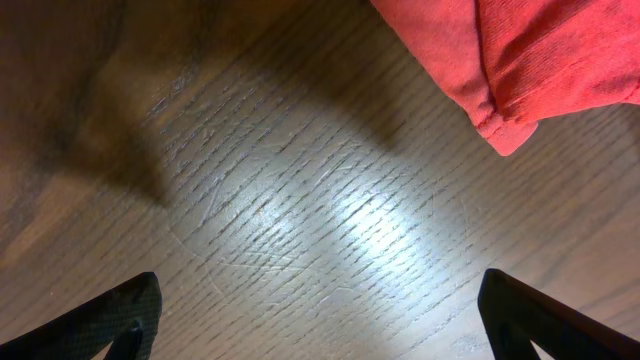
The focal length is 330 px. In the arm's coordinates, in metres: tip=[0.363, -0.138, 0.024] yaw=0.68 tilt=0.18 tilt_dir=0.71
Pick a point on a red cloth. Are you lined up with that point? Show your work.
Red cloth: at (530, 50)
Spot straight below the gripper: (301, 231)
Gap right in the picture ≈ 0.066 m
Gap up in the picture ≈ 0.066 m
Picture right, in the arm's axes = (cos(yaw), sin(yaw)) = (cos(0.68), sin(0.68)) = (0.778, 0.629)
Picture up, in the arm's axes = (-sin(yaw), cos(yaw)) = (-0.629, 0.778)
Move = gap right × picture right + gap up × picture up = 0.066 × (0.778, 0.629) + 0.066 × (-0.629, 0.778) = (0.010, 0.093) m
Target = tip + move = (0.363, -0.138) + (0.010, 0.093) = (0.373, -0.045) m
Length of the move = √(0.010² + 0.093²) = 0.094 m
Lined up (within 0.02 m)? 0.094 ≥ 0.02, so no
